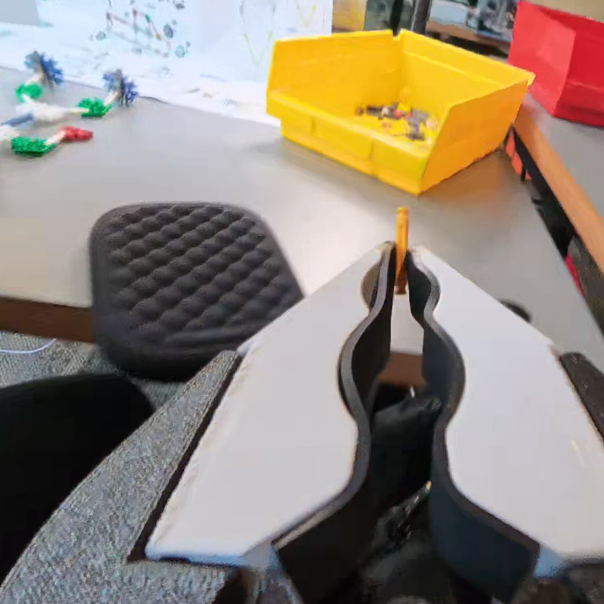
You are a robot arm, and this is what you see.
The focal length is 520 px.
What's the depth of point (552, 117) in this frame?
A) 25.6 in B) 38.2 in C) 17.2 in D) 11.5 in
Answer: A) 25.6 in
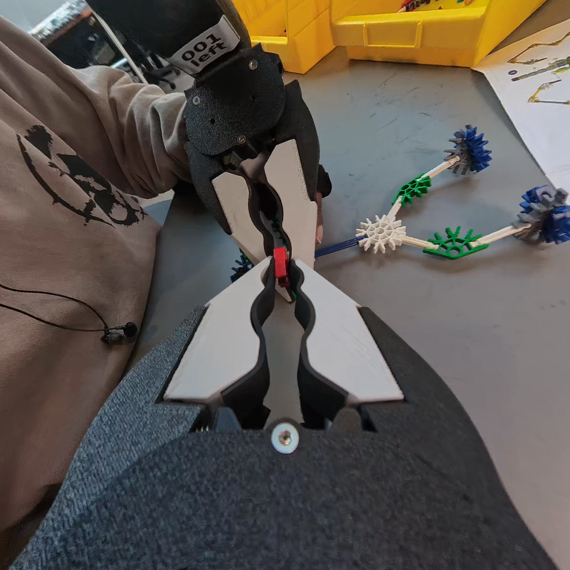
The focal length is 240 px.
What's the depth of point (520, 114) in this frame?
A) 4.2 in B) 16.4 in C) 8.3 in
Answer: C) 8.3 in
